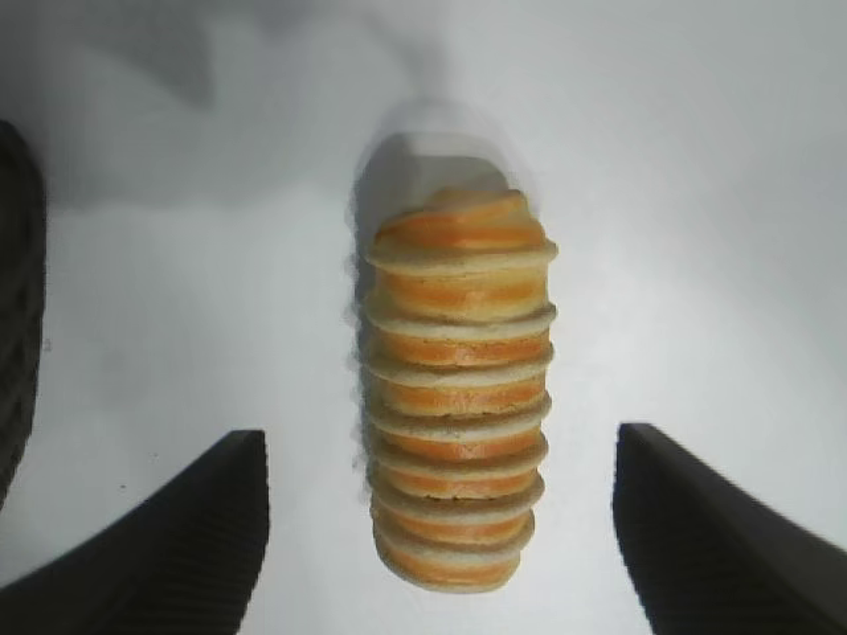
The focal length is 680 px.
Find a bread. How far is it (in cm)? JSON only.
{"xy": [459, 311], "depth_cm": 18.8}
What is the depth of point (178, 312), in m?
0.228
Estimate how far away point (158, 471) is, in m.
0.239
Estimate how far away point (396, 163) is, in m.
0.222
